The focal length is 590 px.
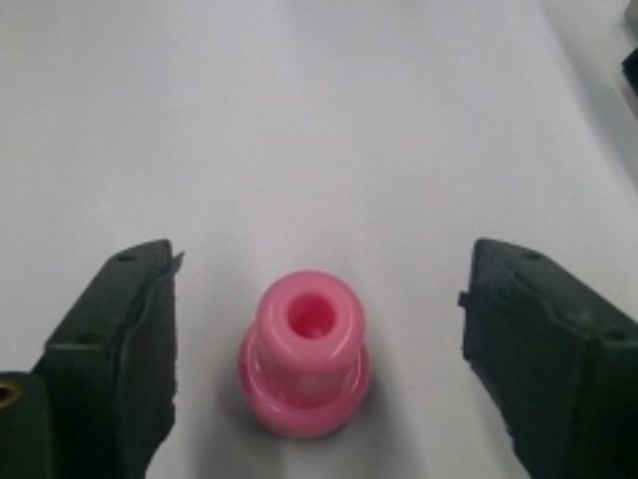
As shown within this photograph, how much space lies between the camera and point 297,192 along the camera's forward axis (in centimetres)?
14.7

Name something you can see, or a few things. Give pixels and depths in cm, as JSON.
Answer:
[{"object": "white desk", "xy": [294, 84], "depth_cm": 16.4}]

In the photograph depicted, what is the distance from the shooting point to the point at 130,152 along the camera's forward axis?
149 millimetres

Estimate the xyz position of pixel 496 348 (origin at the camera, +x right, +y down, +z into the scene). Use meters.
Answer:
(0.027, 0.017, 0.091)

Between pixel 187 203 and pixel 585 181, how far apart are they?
0.102m

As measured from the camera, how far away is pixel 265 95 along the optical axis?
161mm

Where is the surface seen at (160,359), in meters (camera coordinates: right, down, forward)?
(-0.022, 0.017, 0.081)

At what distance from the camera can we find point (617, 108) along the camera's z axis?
169 mm

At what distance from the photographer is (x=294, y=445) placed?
118mm

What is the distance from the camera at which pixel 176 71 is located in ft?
0.535

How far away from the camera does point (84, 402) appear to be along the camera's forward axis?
64 mm

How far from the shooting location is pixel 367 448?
0.390ft

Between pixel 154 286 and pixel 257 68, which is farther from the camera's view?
pixel 257 68

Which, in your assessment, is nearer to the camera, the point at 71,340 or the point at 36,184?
the point at 71,340

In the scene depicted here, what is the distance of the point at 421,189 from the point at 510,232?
0.94 inches

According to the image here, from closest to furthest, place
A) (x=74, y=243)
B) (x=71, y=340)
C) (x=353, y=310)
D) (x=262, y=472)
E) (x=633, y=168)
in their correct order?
(x=71, y=340) → (x=353, y=310) → (x=262, y=472) → (x=74, y=243) → (x=633, y=168)

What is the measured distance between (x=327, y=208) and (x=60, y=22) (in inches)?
3.96

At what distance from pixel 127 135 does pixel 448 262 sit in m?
0.088
